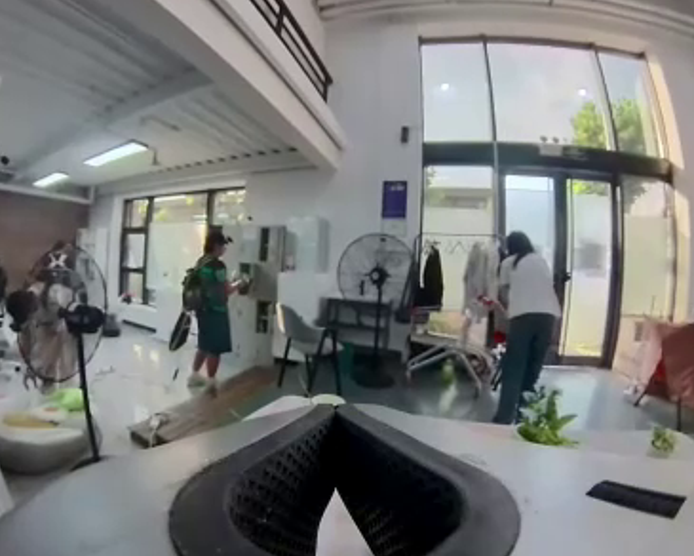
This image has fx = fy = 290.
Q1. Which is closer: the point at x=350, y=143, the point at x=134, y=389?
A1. the point at x=134, y=389

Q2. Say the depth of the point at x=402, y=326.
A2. 3.43 m

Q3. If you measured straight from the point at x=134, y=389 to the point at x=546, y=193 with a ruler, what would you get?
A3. 5.28 m

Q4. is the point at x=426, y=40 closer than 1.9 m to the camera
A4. no

